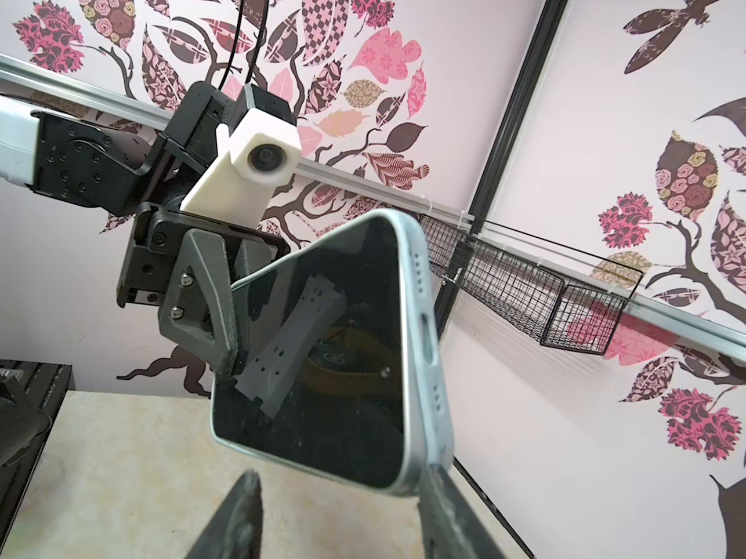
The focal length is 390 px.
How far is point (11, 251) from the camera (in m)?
0.620
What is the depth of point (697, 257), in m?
0.535
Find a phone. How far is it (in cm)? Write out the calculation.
Position in the image: (330, 400)
Edge pixels: (309, 245), (338, 480)
Span in the image = sqrt((338 - 309)**2 + (480 - 245)**2) = 237 px
Physical span ~ 7.6 cm
Distance from the camera = focal length * physical span / span in the image = 390 * 7.6 / 237 = 12.5 cm
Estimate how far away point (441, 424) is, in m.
0.097
